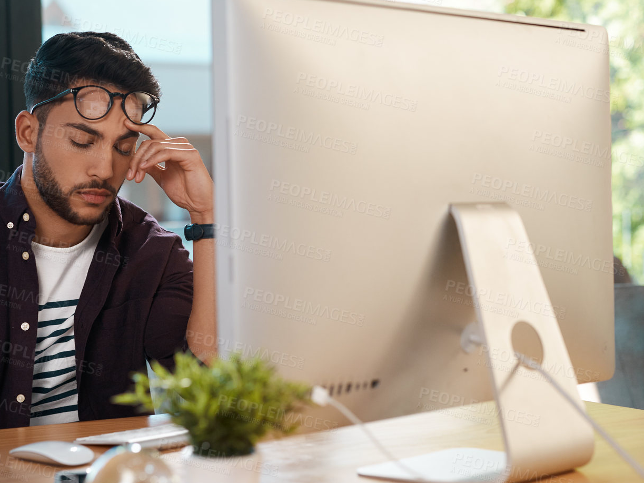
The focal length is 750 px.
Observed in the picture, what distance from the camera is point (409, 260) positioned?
0.81 m

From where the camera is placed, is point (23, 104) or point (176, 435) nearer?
point (176, 435)

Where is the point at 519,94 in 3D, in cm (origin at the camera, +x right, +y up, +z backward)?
(23, 17, -89)

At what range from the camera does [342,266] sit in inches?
30.0

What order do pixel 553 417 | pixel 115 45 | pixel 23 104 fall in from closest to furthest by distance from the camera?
pixel 553 417
pixel 115 45
pixel 23 104

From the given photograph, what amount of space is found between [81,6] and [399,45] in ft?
4.78

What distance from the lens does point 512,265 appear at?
0.87 metres

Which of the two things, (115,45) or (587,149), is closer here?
(587,149)

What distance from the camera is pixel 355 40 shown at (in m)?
0.76

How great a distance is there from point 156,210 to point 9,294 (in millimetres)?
722

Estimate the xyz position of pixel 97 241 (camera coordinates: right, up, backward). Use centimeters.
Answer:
(-49, 0, -161)

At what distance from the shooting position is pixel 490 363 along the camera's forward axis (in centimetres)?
81

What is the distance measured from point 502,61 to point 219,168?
14.7 inches

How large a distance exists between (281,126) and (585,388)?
240 cm

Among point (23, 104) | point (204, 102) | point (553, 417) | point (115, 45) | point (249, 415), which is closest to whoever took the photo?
point (249, 415)

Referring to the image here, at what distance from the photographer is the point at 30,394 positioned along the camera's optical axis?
1377mm

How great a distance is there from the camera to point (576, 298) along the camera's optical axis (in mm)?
971

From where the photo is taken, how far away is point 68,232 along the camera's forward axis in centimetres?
156

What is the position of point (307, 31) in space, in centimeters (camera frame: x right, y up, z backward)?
(-1, 20, -73)

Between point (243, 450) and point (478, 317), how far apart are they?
0.99 feet

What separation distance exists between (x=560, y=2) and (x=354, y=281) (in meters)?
3.07

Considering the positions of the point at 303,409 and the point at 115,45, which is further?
the point at 115,45

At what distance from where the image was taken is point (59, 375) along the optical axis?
146cm
